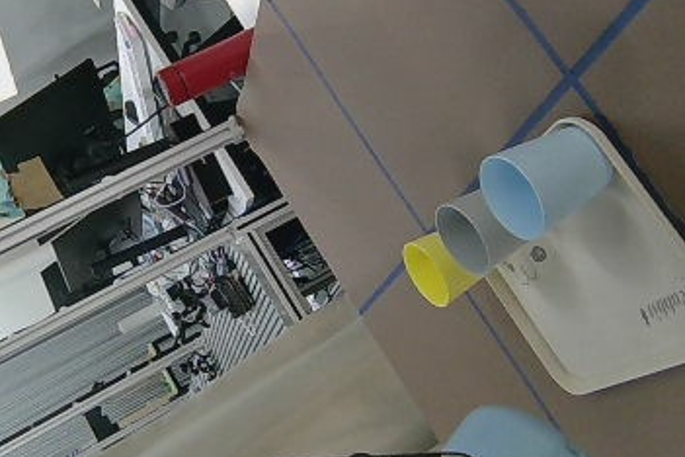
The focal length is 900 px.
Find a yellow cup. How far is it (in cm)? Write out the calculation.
Location: (436, 272)
Endpoints: (409, 243), (459, 295)
Span in pixels = √((459 − 409)² + (295 − 243)²) = 72 px
Actual span ≈ 8.0 cm
Distance from the camera = focal length × actual span ÷ span in pixels = 900 × 8.0 ÷ 72 = 100.0 cm
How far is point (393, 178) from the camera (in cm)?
113.0
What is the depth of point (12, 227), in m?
1.480
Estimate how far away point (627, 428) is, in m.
0.904
